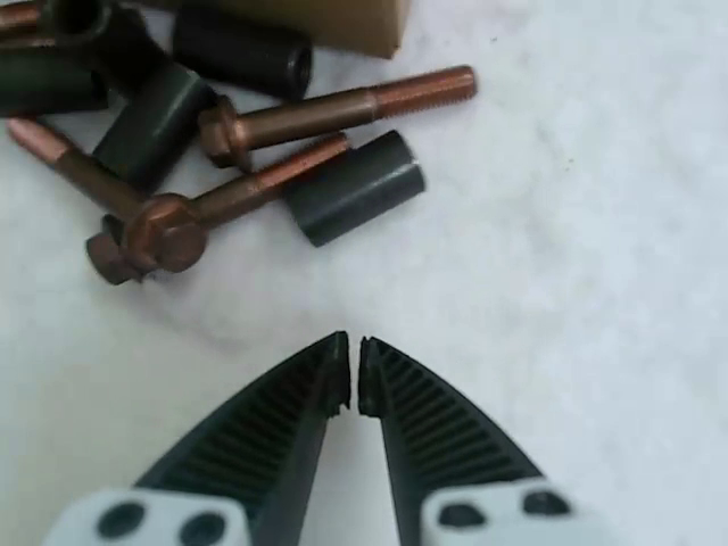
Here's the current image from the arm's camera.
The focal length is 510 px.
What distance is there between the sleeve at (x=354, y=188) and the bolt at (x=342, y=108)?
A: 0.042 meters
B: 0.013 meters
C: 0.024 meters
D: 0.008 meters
C
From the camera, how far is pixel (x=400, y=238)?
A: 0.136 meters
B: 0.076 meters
A
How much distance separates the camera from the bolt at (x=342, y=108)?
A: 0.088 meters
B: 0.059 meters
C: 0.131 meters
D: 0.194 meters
C
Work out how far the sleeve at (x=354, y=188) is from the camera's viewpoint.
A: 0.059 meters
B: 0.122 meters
B
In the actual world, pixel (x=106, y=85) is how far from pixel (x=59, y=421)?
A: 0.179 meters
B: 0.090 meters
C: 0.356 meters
B
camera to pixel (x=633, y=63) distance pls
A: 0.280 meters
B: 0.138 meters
B
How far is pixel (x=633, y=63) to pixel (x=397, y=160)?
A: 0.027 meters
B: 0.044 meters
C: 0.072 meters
C
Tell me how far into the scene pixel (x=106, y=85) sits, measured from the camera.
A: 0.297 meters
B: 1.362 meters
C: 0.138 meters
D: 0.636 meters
C
